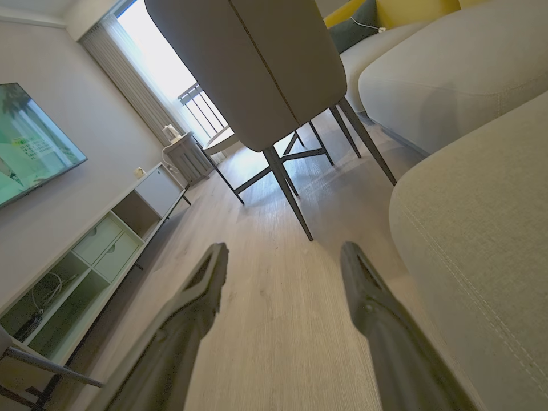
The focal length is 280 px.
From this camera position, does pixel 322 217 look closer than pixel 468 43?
No

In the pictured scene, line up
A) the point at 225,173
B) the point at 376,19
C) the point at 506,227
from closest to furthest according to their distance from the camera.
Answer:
the point at 506,227
the point at 376,19
the point at 225,173

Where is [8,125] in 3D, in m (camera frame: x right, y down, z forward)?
(-1.957, -0.593, 2.057)

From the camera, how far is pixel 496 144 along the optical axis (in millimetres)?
367

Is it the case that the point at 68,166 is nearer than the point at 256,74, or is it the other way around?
the point at 256,74

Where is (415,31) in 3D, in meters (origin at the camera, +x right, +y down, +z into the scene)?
(0.769, -0.946, 1.476)

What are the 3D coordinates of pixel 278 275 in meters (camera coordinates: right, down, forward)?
(0.017, 0.268, 1.074)

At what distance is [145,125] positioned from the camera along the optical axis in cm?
369.4

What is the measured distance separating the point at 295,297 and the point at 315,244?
236mm

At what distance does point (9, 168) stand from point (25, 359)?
57.72 inches

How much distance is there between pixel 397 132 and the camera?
116.1 centimetres

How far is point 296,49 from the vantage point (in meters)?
0.81

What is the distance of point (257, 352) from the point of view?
840 millimetres

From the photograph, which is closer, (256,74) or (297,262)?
(256,74)

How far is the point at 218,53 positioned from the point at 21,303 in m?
1.63

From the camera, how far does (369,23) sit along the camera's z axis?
2.21 m

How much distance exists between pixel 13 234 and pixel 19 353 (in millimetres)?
1010

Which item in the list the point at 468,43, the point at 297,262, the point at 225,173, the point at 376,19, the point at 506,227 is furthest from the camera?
the point at 225,173

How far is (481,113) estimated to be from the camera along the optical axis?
22.16 inches

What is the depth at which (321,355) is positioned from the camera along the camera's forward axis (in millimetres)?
702

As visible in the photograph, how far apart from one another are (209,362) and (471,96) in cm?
104.8

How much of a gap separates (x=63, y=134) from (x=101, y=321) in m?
1.68

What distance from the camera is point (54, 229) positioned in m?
1.97
